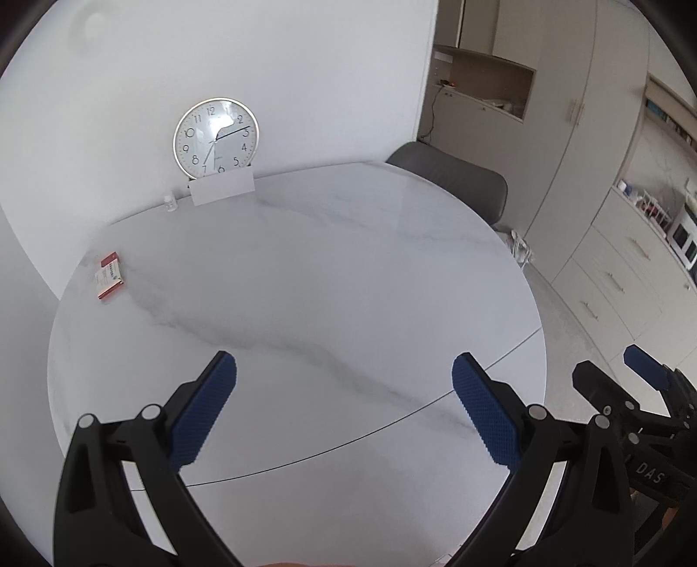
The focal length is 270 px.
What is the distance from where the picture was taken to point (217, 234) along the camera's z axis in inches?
24.28

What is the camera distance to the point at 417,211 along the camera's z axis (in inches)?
28.52

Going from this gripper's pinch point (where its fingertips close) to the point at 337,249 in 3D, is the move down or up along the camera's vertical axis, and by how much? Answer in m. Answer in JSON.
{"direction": "up", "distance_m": 0.114}

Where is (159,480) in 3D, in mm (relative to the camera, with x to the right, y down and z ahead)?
(-44, 48, 40)

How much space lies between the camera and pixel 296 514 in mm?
264

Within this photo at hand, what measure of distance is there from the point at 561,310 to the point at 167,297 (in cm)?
219.9

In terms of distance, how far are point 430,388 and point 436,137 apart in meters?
2.53

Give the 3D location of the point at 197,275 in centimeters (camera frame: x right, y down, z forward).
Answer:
(-31.6, -2.0, 52.7)

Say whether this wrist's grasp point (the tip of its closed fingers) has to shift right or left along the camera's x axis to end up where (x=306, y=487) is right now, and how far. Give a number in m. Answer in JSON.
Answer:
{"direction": "left", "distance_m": 0.050}

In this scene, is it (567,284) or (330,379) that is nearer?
(330,379)

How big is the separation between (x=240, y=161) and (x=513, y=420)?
0.83 meters

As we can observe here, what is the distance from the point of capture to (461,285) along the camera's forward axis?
553mm

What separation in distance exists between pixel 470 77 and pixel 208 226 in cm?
264.9

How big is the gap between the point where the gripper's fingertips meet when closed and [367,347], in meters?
0.33

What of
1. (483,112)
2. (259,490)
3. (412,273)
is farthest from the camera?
(483,112)

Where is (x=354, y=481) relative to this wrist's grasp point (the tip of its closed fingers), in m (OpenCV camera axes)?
(0.017, 0.240, 0.172)

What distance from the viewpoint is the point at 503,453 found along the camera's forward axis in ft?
0.21

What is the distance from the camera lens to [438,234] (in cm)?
66.5

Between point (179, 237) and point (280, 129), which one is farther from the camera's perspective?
point (280, 129)

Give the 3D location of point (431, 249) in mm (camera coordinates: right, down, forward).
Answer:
(214, -85, 624)

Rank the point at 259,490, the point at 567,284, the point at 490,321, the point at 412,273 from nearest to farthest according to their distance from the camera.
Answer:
the point at 259,490 → the point at 490,321 → the point at 412,273 → the point at 567,284

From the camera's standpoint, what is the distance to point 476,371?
0.301 ft

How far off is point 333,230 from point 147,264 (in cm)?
47.9

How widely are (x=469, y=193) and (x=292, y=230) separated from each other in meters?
0.63

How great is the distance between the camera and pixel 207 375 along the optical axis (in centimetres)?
8.9

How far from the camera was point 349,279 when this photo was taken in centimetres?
54.4

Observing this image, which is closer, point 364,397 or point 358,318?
point 364,397
